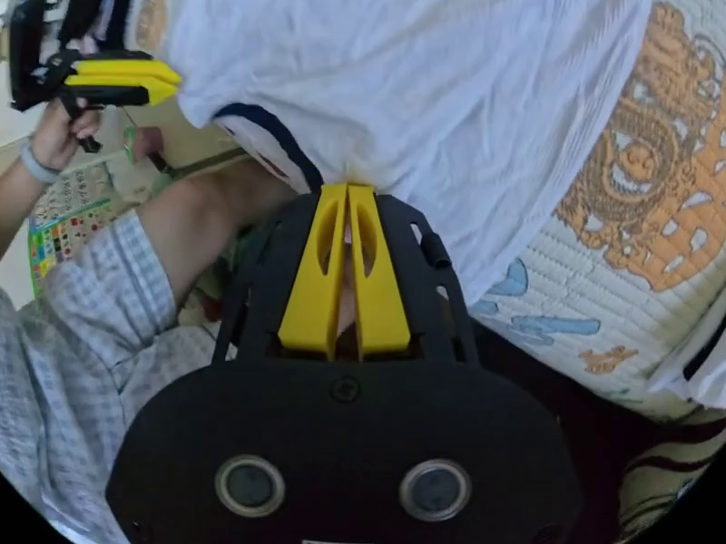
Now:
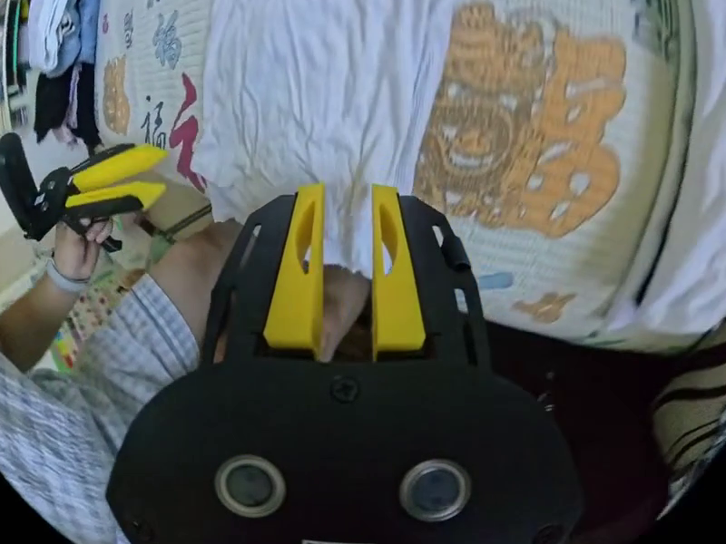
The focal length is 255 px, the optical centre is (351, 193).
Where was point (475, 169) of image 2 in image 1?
[629, 194]
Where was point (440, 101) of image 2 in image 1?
[624, 98]
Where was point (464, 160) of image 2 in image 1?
[624, 180]
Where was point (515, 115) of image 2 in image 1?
[681, 146]
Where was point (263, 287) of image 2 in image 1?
on the gripper
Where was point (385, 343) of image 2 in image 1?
on the gripper
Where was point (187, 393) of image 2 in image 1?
on the gripper
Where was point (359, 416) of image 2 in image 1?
on the gripper
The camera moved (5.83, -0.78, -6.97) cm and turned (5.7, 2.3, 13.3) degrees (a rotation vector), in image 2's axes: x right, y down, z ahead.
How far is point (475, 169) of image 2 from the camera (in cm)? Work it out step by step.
In image 1: (629, 194)
Lens distortion: too large to triangulate
Estimated depth ≈ 16.4 cm
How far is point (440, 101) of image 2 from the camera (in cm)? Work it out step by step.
In image 1: (624, 98)
Lens distortion: too large to triangulate
Estimated depth ≈ 15.6 cm
